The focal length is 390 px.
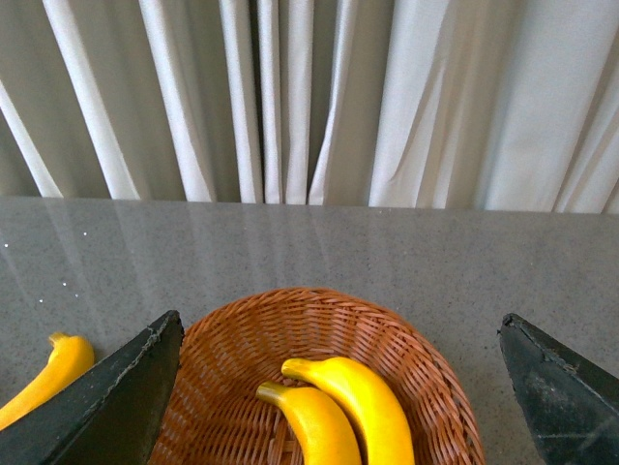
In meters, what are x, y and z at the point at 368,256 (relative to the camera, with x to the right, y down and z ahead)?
(0.077, 0.025, 0.511)

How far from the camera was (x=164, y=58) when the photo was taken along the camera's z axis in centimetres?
51.0

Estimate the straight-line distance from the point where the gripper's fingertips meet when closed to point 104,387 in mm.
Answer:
55

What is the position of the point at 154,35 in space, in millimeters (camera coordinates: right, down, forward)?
(-204, -264, 500)

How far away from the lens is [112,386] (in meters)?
0.070

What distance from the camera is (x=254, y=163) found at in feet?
1.929

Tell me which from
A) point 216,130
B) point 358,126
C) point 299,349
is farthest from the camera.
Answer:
point 216,130

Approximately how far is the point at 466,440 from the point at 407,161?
40.1 centimetres

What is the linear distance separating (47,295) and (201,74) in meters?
0.357

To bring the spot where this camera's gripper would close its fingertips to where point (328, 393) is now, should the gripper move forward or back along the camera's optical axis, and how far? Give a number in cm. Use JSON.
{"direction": "forward", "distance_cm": 20.2}

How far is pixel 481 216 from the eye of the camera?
1.945 feet

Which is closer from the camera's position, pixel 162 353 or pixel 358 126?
pixel 162 353

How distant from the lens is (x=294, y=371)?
323 millimetres

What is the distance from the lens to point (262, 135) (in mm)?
578

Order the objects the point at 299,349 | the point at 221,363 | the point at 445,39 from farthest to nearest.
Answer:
the point at 445,39 > the point at 299,349 > the point at 221,363

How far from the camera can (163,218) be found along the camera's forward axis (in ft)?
1.971

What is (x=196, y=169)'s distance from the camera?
605 millimetres

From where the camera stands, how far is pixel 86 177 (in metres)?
0.677

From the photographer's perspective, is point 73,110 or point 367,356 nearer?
point 367,356

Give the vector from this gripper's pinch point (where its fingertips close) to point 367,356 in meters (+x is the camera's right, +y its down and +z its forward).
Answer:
(0.043, 0.082, 0.239)

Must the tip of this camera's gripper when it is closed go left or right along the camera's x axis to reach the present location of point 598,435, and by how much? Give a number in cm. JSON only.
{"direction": "right", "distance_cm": 4.5}

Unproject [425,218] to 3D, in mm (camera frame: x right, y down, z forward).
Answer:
(176, -29, 590)

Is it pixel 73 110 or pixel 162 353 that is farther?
pixel 73 110

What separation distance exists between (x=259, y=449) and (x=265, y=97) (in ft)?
1.375

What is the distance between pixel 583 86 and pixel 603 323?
0.945ft

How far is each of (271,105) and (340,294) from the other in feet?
0.984

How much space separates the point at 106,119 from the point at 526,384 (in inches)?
24.74
